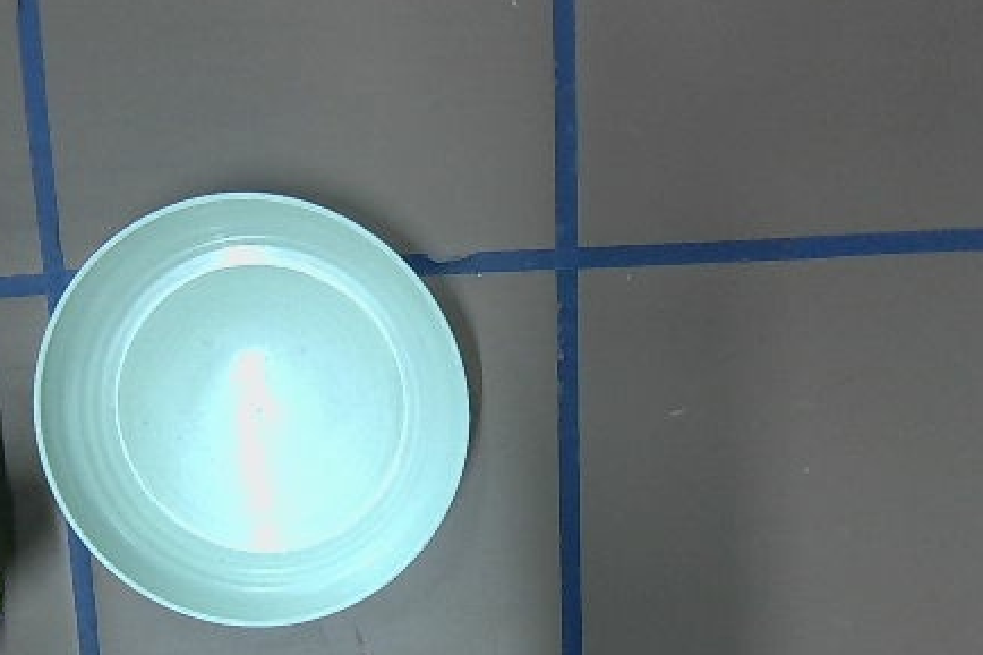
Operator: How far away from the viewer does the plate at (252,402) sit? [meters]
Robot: It's roughly 0.495 meters from the lens.
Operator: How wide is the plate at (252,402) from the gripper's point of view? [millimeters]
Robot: Around 196 millimeters, I'd say.
